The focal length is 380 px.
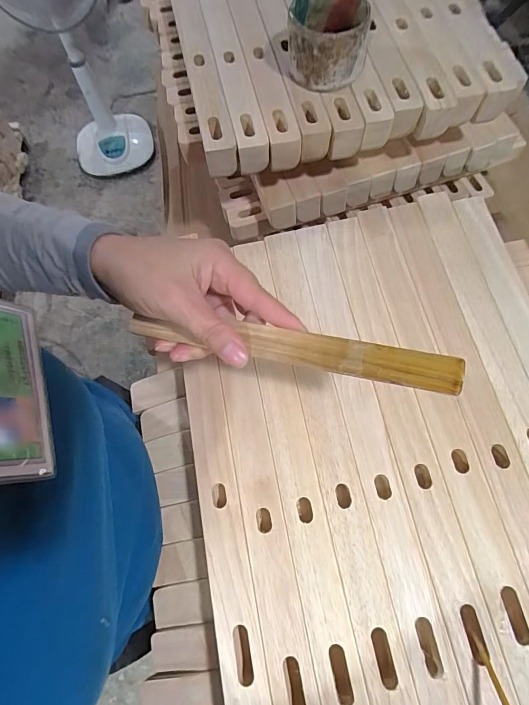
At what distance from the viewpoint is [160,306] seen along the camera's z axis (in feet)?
0.749

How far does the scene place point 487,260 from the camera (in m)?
0.379

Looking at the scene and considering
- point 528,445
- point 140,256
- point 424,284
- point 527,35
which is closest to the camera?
point 140,256

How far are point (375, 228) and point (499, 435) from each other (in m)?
0.234

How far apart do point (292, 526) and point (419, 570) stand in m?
0.103

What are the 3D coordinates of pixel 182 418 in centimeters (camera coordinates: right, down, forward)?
(-8.4, 6.9, 38.8)

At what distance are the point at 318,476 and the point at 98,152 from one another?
2.103 metres

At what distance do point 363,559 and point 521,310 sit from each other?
0.270 metres

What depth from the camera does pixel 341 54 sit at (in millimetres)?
386

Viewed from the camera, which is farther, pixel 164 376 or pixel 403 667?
pixel 164 376

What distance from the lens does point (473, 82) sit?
1.308 feet

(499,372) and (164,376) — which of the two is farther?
(164,376)

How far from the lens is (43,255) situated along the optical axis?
269 mm

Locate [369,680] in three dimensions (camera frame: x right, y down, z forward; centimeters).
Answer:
(7.6, 23.8, 26.1)

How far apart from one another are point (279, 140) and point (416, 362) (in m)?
0.307

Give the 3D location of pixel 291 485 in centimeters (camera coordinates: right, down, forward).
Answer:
(2.3, 11.4, 31.6)

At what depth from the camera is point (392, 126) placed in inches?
15.97

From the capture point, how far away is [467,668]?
10.23 inches

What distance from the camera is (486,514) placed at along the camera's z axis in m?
0.296

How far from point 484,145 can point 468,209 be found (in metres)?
0.154

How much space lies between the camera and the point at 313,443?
32.7 cm

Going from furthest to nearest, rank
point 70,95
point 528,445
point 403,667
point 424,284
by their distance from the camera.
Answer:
point 70,95 → point 424,284 → point 528,445 → point 403,667

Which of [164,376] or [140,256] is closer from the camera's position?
[140,256]
